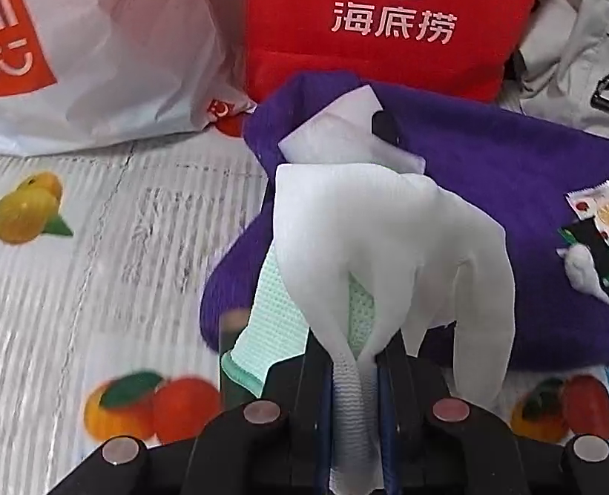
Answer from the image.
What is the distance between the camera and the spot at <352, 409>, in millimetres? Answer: 107 millimetres.
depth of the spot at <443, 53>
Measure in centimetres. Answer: 33.3 centimetres.
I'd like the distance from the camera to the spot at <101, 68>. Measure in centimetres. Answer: 24.8 centimetres.
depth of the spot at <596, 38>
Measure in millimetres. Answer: 305 millimetres.
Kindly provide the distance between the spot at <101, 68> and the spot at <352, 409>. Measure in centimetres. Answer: 24.8 centimetres.
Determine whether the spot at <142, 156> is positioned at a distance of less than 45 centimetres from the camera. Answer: Yes.
